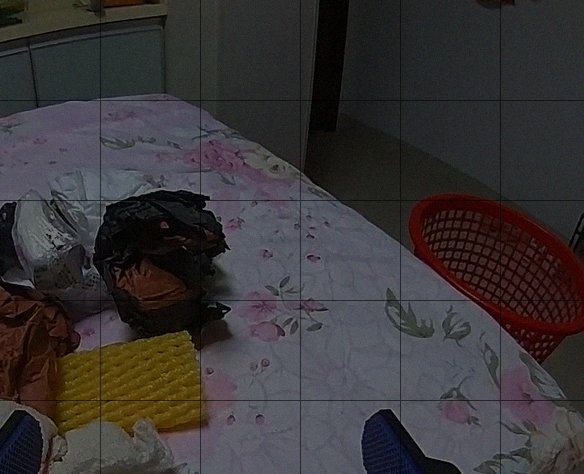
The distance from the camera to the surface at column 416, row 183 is 85.6 inches.
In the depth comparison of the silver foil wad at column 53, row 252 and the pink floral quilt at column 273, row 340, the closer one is the silver foil wad.
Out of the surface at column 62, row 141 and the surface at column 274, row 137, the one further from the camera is the surface at column 274, row 137.
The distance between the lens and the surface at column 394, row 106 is 94.5 inches.
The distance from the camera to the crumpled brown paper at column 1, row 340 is 6.6 inches.
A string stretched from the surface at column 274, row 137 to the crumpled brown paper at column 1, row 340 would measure 45.4 inches.
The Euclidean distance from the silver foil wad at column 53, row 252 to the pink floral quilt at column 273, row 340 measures 4.9 inches.
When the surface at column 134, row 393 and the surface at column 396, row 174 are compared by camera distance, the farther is the surface at column 396, row 174.
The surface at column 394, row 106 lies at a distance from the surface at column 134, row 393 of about 96.2 inches.
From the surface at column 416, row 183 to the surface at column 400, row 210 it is 13.5 inches.
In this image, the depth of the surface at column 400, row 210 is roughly 75.0 inches.
